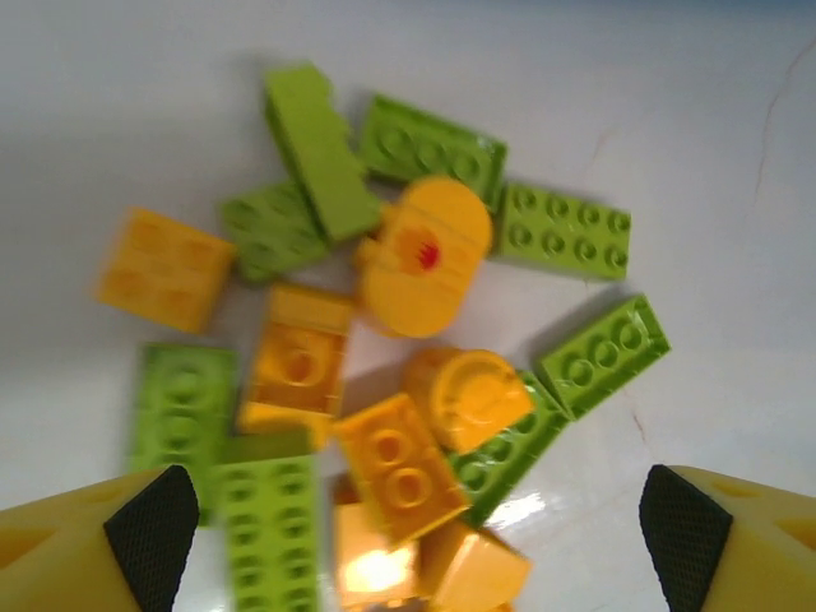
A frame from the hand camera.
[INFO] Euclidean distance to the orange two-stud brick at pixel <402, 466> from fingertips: 9 cm
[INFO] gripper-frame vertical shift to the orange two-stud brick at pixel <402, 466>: down by 6 cm
